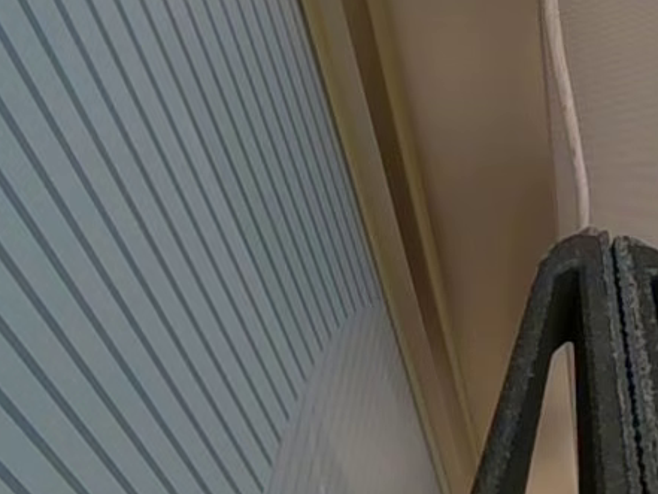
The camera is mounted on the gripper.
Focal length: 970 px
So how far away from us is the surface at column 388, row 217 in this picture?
Depth: 0.464 m.
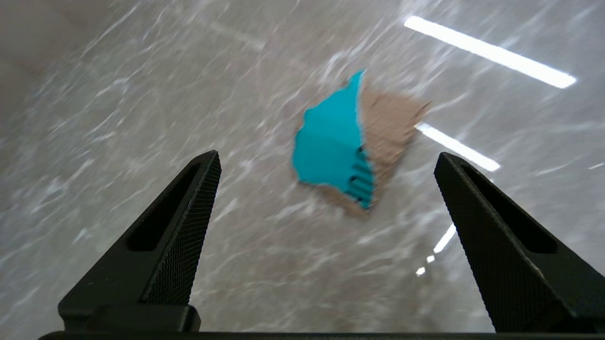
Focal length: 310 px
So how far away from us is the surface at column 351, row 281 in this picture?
Depth: 0.201 m.
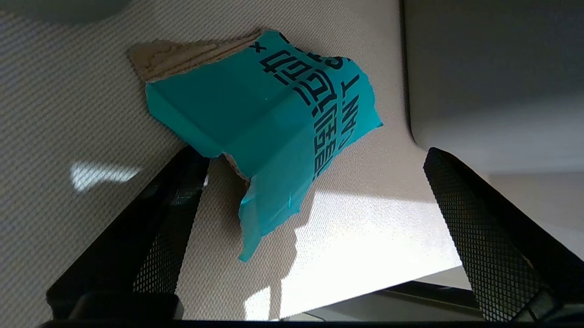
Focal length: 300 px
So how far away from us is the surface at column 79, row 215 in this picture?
Depth: 0.101 m.
